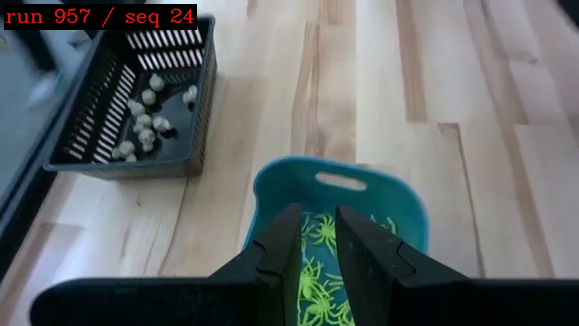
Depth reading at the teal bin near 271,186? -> The depth is 19.5 centimeters.
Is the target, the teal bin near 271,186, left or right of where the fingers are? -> I'd say left.
